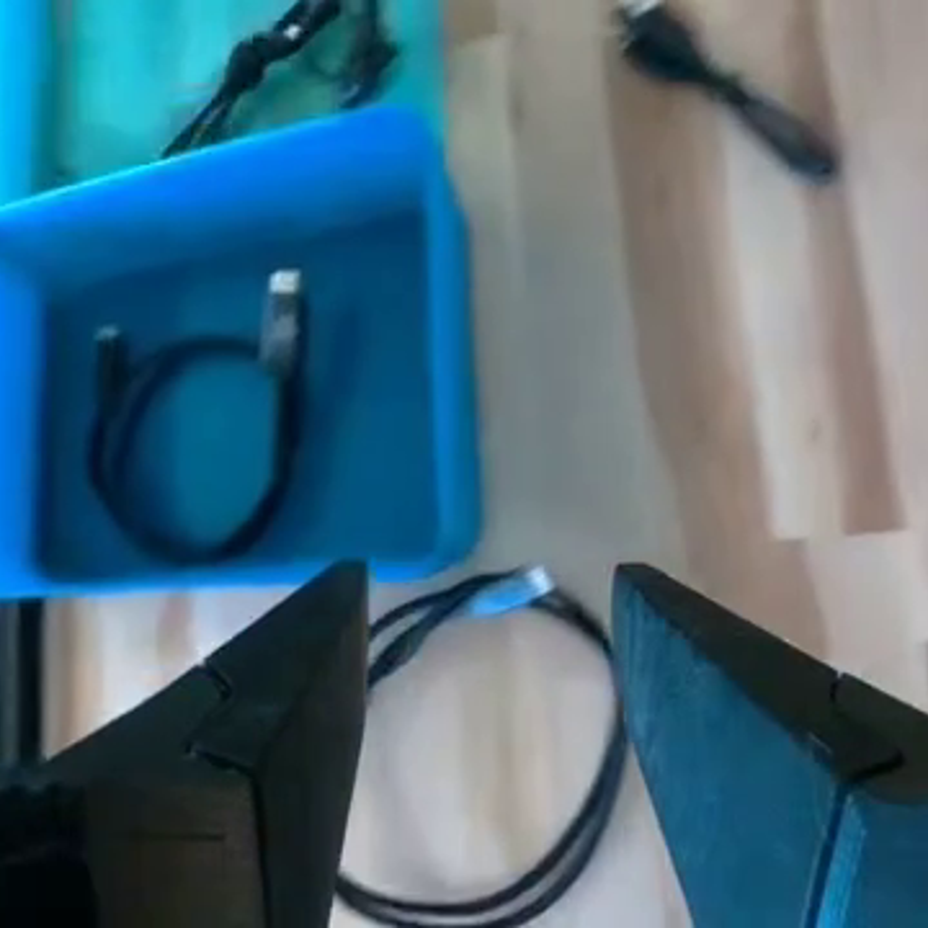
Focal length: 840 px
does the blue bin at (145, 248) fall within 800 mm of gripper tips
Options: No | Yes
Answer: Yes
